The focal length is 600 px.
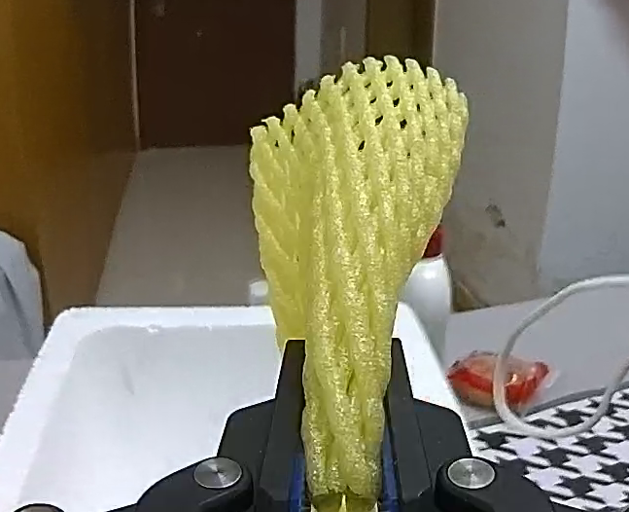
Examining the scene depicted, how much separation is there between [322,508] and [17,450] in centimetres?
15.5

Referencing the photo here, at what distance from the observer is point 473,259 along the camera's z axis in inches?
74.99

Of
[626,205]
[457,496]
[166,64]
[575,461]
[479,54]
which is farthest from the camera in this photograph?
[166,64]

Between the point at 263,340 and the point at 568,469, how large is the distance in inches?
10.33

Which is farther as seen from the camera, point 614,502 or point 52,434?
point 614,502

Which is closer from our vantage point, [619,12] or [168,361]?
[168,361]

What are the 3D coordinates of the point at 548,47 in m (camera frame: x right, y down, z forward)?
(0.585, -0.514, 1.351)

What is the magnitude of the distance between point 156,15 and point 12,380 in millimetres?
3454

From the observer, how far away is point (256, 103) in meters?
3.823

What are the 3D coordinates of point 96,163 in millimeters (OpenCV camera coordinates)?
(-864, -354, 2243)

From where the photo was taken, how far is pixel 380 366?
0.105 metres

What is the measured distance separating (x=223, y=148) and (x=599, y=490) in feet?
12.100

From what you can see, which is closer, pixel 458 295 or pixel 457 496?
pixel 457 496

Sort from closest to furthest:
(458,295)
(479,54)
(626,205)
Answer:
1. (626,205)
2. (479,54)
3. (458,295)

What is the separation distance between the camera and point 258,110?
3842mm

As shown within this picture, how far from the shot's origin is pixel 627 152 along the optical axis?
1438 mm

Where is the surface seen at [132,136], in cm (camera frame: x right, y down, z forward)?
(-110.8, -70.5, 347.0)

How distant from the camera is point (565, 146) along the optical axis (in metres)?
1.392

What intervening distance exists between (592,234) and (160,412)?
1.487m

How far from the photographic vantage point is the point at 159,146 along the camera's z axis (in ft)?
12.511

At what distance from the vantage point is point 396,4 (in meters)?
2.626

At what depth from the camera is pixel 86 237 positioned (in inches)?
77.41

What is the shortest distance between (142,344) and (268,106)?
12.170 feet
